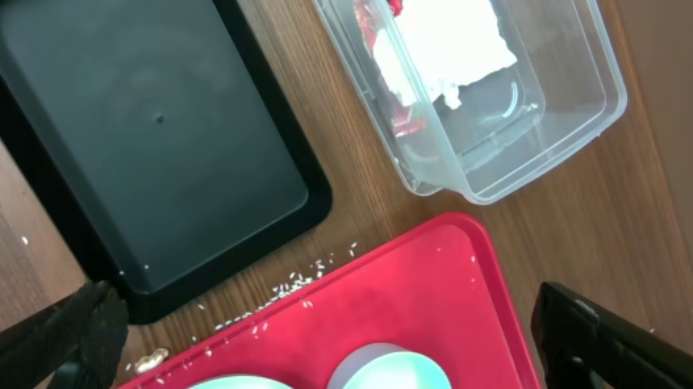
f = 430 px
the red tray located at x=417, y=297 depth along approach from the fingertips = 0.25 meters
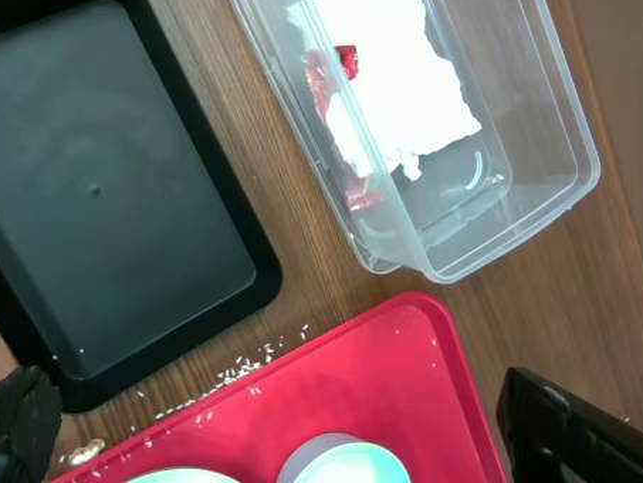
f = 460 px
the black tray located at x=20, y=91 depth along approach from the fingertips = 0.27 meters
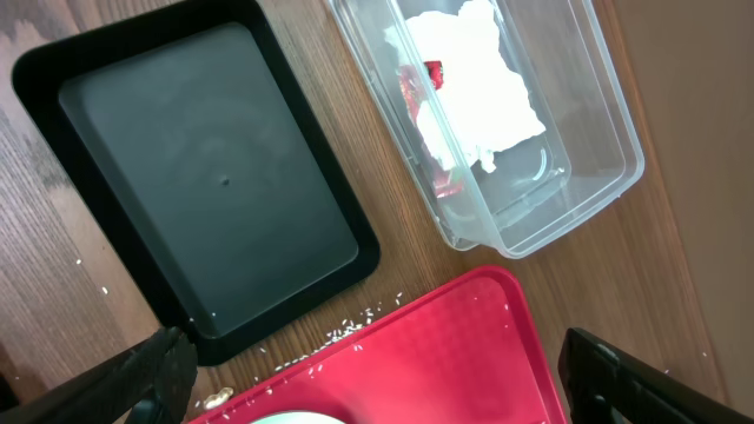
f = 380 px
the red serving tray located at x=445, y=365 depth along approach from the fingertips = 0.23 meters
